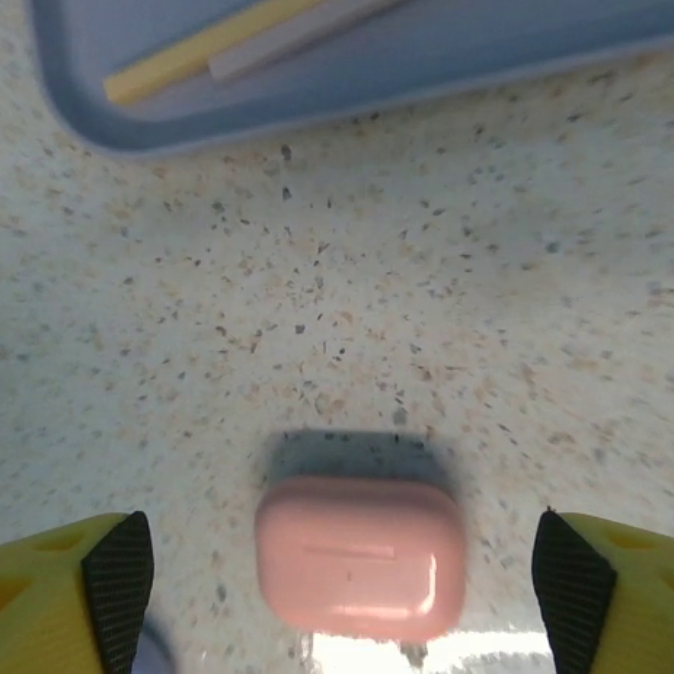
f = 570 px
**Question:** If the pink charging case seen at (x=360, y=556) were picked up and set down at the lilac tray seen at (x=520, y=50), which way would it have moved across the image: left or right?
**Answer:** right

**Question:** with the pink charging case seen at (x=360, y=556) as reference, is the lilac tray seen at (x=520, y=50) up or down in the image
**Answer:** up

